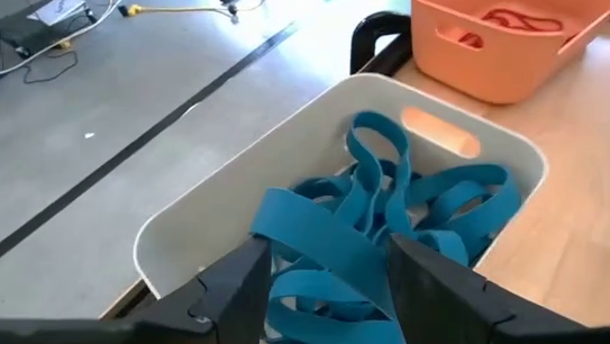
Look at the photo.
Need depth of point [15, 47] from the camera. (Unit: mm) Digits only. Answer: 2353
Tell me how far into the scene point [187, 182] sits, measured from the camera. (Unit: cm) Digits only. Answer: 147.9
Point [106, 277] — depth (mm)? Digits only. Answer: 1216
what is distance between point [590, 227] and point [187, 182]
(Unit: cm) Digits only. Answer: 140.5
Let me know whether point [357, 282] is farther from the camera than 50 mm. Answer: Yes.
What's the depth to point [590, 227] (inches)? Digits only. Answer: 9.8
